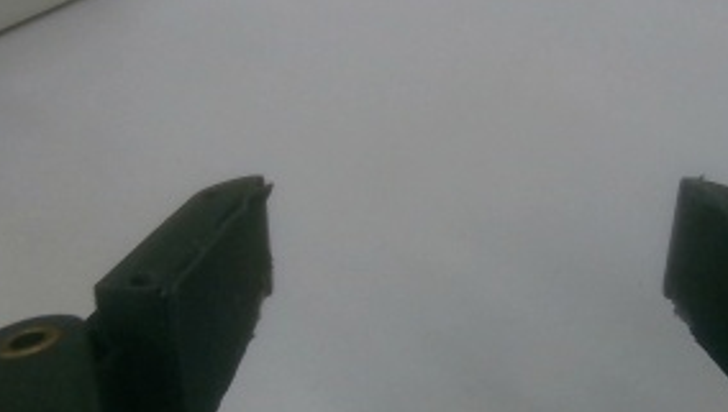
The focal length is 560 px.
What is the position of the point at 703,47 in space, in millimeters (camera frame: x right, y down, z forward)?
(188, -88, 286)

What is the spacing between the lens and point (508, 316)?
0.652 feet

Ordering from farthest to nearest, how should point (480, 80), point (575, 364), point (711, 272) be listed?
point (480, 80) → point (575, 364) → point (711, 272)

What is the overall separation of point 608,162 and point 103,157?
0.244m

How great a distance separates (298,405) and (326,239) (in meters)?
0.069

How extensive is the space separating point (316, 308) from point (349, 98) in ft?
0.415

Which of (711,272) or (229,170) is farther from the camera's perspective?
(229,170)

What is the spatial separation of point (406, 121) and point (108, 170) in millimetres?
147

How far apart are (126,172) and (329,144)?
0.098 meters

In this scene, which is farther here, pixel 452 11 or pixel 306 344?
pixel 452 11

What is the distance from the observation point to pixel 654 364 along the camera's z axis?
17.9cm

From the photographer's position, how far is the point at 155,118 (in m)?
0.304

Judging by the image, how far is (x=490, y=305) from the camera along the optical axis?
20.3cm

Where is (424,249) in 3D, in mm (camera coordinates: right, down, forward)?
(25, 17, 223)

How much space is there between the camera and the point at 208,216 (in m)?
0.072

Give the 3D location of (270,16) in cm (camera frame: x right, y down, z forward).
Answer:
(-6.1, -12.5, 36.5)

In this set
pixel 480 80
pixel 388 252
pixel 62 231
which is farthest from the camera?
pixel 480 80

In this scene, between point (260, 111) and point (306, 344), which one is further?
point (260, 111)

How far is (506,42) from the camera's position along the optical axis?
31.3 cm

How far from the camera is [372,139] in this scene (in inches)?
10.69

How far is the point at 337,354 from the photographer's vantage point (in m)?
0.200

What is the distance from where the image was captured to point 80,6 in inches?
16.05

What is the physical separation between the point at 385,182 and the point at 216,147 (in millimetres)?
91
